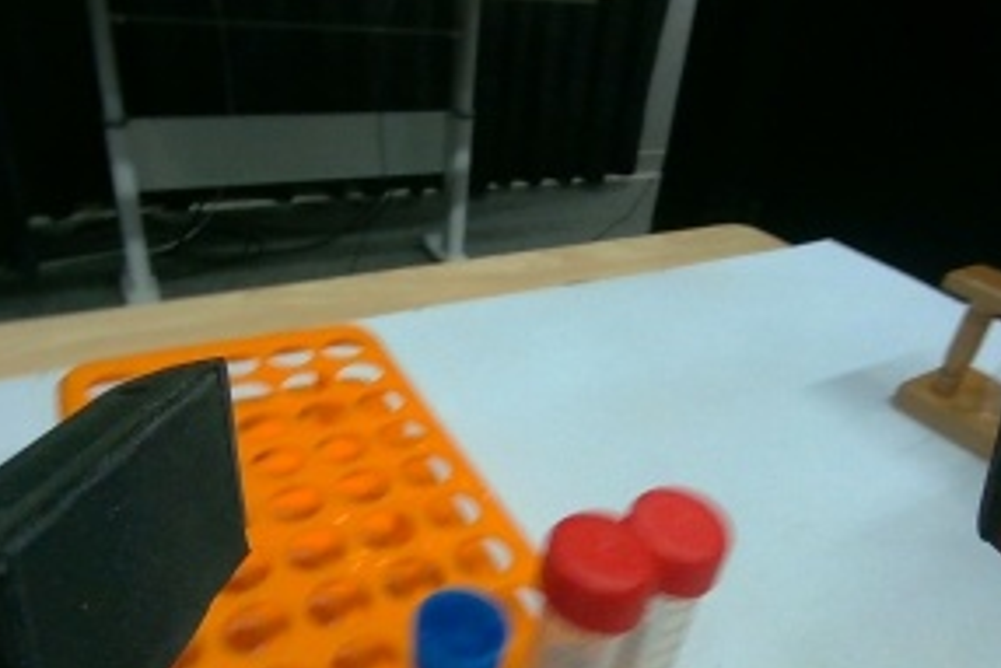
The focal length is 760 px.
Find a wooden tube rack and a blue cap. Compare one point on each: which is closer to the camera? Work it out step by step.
Wooden tube rack: at (950, 396), depth ≈ 42.7 cm
Blue cap: at (460, 617), depth ≈ 12.9 cm
Compare the depths: 12.9 < 42.7
Closer to the camera: blue cap
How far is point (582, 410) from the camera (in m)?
0.398
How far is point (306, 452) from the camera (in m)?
0.268
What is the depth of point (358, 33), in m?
1.914
